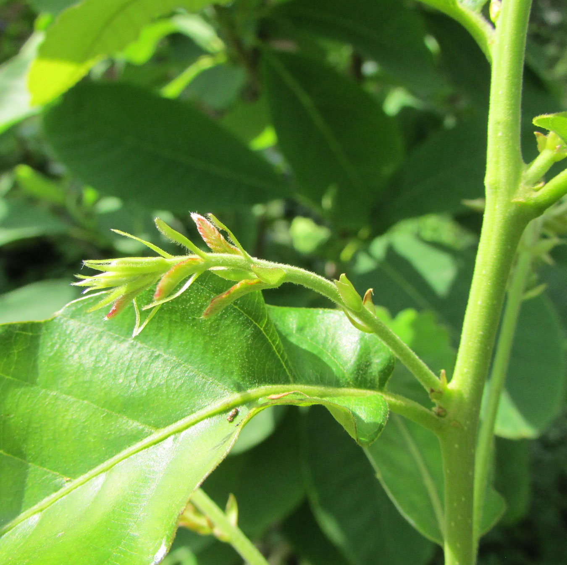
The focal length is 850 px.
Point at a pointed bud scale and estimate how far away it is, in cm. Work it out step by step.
Location: (232, 295)
Opposite edges: (203, 312), (259, 279)
Span in the image = √((259 - 203)² + (312 - 279)²) = 65 px
Physical span ≈ 1.1 cm
Distance = focal length · physical span / span in the image = 850 · 1.1 / 65 = 14.4 cm
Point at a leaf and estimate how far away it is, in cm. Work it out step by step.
Location: (155, 151)
Opposite edges: (46, 115), (284, 192)
Span in the image = √((284 - 46)² + (192 - 115)²) = 250 px
Physical span ≈ 9.6 cm
Distance = focal length · physical span / span in the image = 850 · 9.6 / 250 = 32.6 cm
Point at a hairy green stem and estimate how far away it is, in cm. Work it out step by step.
Location: (502, 367)
Opposite edges: (477, 537), (531, 222)
Span in the image = √((531 - 477)² + (537 - 222)²) = 320 px
Physical span ≈ 6.9 cm
Distance = focal length · physical span / span in the image = 850 · 6.9 / 320 = 18.3 cm
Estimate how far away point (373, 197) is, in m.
0.355
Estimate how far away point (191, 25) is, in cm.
39.1
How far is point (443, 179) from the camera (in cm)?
33.7
